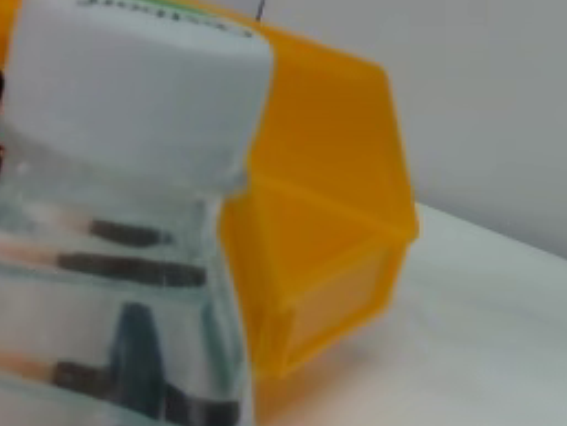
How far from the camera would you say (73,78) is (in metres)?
0.155

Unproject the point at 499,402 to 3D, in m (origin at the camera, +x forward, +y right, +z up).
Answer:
(0.559, 0.090, -0.080)

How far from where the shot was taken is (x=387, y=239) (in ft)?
1.726

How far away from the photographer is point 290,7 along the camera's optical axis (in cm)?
87.4

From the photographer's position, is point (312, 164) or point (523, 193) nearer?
point (312, 164)

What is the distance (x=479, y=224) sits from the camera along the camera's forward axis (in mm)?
841

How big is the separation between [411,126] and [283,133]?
0.310 m

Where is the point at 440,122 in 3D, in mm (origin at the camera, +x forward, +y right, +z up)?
(841, 98, 57)

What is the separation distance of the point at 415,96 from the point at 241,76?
692 mm

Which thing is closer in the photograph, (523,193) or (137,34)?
(137,34)

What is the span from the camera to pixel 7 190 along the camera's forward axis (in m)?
0.166

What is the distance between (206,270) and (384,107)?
0.366 m

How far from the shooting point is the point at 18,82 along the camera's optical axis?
0.161 m

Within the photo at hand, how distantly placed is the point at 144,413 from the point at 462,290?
53.2 centimetres

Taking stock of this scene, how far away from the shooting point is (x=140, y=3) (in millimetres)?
164

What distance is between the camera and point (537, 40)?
807 millimetres

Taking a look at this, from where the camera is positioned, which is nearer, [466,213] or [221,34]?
[221,34]

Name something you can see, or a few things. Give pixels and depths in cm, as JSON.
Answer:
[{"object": "yellow bin", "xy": [303, 210], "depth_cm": 54.7}]
